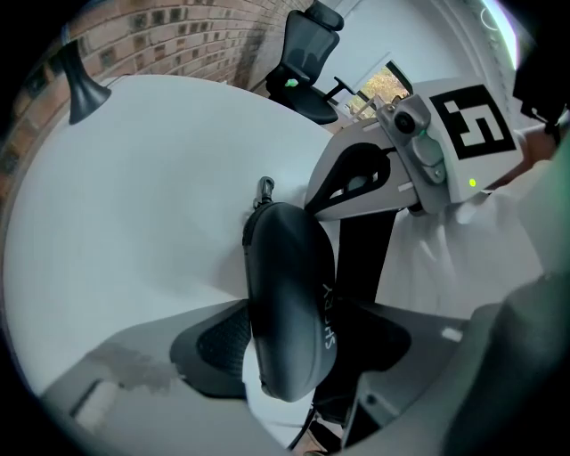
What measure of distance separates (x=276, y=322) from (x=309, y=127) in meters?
0.303

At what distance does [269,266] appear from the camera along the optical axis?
0.247 feet

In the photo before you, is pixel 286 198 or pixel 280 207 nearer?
pixel 280 207

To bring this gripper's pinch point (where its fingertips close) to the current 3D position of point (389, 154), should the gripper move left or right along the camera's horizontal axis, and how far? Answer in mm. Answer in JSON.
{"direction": "right", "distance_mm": 75}

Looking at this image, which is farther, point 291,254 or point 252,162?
point 252,162

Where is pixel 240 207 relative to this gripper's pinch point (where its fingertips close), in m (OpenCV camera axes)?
(-0.059, -0.080, 0.025)

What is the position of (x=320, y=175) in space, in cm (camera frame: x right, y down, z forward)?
(3.1, -5.5, 12.3)

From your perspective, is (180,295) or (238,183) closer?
(180,295)

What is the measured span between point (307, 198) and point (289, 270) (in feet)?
0.276

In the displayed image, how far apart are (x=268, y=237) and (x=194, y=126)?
0.602ft

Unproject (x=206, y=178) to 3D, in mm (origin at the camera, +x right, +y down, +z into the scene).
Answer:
(-87, -57, 124)

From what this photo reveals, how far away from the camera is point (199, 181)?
0.121 metres

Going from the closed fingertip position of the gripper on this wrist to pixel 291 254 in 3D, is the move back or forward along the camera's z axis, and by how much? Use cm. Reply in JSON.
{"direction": "back", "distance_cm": 3.4}

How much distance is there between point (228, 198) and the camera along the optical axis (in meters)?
0.131

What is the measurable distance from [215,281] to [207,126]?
190 mm

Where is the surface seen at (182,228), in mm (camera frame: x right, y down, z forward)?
(-99, -4, 107)

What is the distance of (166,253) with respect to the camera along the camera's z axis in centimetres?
9.6

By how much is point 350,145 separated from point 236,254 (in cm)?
14.8

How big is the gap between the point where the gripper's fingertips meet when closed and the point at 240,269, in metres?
0.059

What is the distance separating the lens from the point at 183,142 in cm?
11.7

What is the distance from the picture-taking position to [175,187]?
0.356 feet

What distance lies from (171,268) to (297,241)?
0.114 m

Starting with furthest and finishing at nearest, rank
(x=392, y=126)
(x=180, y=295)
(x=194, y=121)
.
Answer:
(x=194, y=121) > (x=180, y=295) > (x=392, y=126)

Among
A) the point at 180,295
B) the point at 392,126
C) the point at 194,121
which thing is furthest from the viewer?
the point at 194,121

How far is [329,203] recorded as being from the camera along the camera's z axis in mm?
124

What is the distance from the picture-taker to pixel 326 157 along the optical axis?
119 mm

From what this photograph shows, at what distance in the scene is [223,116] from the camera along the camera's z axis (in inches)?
5.80
